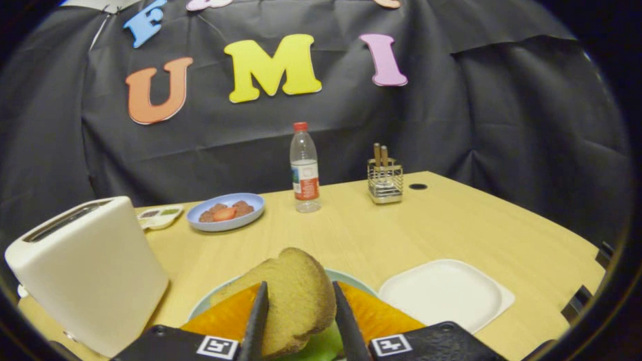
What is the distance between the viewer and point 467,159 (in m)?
0.920

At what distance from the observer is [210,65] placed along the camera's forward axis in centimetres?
70.1

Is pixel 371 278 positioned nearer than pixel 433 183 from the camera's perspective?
Yes

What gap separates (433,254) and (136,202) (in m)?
1.078

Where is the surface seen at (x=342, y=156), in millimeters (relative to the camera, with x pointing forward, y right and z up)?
(888, 86, 110)

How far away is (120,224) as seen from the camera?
171 mm

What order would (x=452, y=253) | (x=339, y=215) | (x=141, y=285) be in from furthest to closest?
(x=339, y=215)
(x=452, y=253)
(x=141, y=285)

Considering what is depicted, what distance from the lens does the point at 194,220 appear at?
0.484m

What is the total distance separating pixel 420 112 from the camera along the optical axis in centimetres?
87.8

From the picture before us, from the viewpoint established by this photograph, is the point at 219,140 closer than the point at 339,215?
No

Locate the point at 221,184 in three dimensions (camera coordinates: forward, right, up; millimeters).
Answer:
(815, -389, -19)

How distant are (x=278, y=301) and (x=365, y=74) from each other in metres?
0.940

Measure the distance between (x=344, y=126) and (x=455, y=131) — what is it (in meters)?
0.546

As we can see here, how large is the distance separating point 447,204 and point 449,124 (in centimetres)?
62.3

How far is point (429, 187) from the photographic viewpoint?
2.003 feet

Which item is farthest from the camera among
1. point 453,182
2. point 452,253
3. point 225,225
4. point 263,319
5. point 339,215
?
point 453,182

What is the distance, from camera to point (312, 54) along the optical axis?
772 millimetres

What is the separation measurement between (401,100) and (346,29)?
0.448m

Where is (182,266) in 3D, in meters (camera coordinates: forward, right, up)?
(0.299, -0.236, -0.170)

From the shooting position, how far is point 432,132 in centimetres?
89.9

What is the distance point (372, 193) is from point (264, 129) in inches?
19.62

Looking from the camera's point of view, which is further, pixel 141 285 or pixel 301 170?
pixel 301 170

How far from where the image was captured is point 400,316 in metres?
0.085
